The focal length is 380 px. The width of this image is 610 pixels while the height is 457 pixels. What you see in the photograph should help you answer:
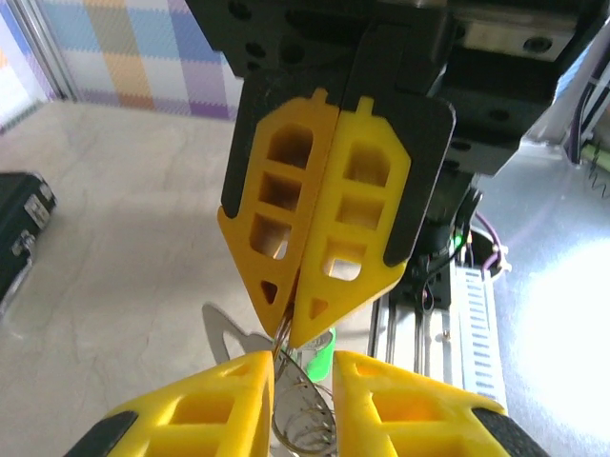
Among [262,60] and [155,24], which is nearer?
[262,60]

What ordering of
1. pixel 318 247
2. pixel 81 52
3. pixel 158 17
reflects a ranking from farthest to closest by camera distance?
pixel 81 52 → pixel 158 17 → pixel 318 247

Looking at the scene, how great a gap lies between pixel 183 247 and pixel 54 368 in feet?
0.641

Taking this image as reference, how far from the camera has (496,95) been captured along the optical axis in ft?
0.338

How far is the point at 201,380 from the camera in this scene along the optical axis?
0.246 ft

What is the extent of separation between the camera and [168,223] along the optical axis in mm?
532

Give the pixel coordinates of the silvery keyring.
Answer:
[305, 420]

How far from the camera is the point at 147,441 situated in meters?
0.057

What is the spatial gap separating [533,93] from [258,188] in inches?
3.11

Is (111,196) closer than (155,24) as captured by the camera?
Yes

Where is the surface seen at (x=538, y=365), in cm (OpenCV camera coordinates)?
(25.0, 14.2, 38.8)

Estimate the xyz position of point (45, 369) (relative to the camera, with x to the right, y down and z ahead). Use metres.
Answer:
(-0.265, 0.146, 0.386)

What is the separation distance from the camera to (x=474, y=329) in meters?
0.418

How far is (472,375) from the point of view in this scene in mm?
382

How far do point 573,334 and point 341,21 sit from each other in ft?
1.529

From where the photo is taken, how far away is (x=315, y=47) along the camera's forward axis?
3.82 inches

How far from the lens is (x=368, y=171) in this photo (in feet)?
0.323

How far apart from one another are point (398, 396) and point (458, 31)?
9.0 centimetres

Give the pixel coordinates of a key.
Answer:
(327,350)
